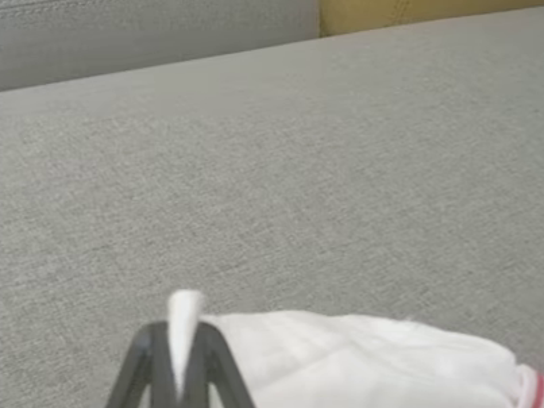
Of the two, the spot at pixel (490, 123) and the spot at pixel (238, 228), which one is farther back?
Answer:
My answer is the spot at pixel (490, 123).
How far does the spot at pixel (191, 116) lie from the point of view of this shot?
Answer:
12.9 inches from the camera.
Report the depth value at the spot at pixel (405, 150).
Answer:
Depth: 13.3 inches.
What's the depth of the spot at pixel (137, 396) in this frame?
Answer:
3.3 inches, roughly.
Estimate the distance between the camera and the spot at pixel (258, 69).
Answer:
Approximately 15.1 inches.
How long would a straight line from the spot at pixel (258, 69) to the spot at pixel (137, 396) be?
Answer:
~12.4 inches
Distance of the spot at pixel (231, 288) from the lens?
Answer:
Somewhere near 9.5 inches.
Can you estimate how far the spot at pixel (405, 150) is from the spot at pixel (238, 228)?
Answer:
Close to 4.3 inches.
